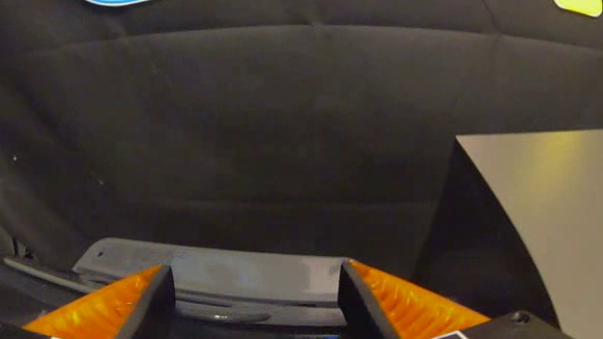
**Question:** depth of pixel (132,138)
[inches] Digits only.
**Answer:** 17.0

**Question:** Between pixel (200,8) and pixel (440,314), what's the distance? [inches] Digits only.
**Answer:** 15.8

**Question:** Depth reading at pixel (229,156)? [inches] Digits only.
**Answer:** 17.5

